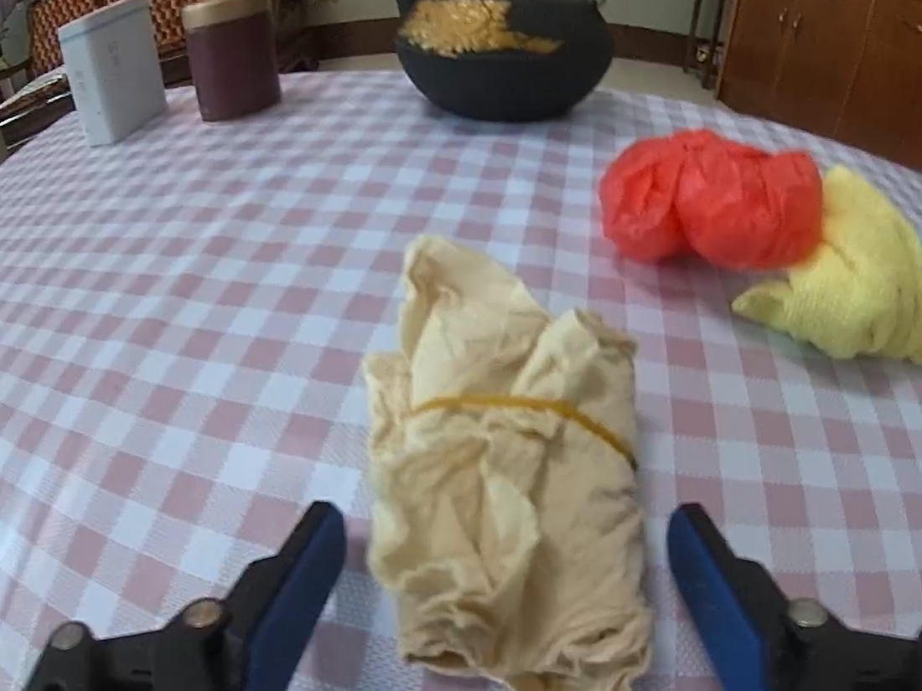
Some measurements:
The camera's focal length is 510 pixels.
Question: In the horizontal range covered by the black iron kettle and the maroon canister, is the maroon canister at the right or left end?
Answer: left

Question: Which way should the camera pan to bring the maroon canister to the middle of the frame: left or right?
Answer: left

